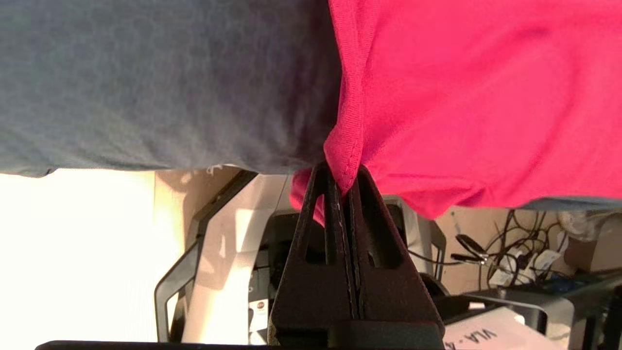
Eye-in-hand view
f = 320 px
I'd like to know which is nearer the camera: the spot at pixel (131, 238) or the spot at pixel (215, 84). -> the spot at pixel (215, 84)
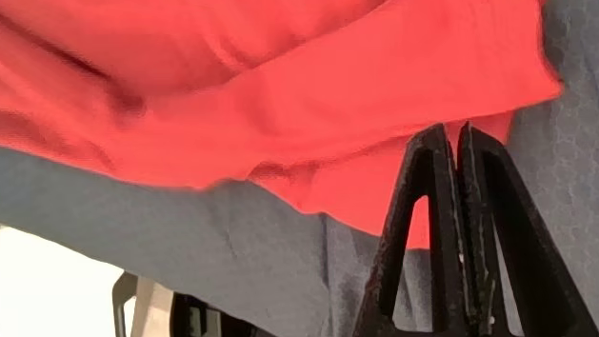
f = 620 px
I'd like to know which is nearer the camera: the spot at pixel (245, 214) or the spot at pixel (165, 279). -> the spot at pixel (245, 214)
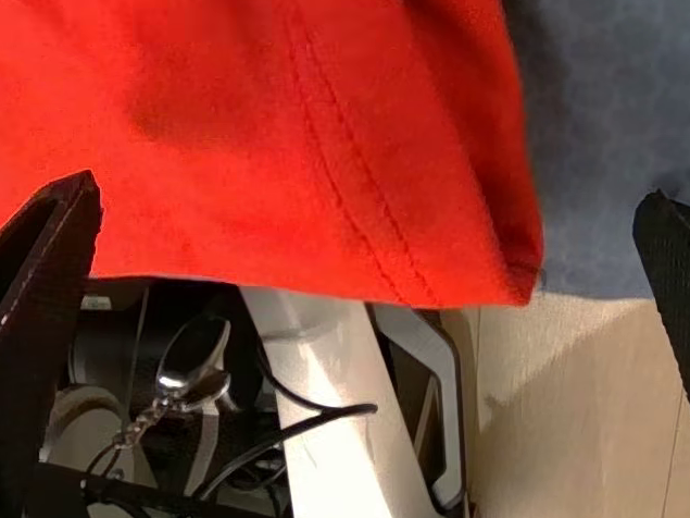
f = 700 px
I'd like to know which is nearer the camera: the spot at pixel (611, 8) or the spot at pixel (346, 493). -> the spot at pixel (611, 8)
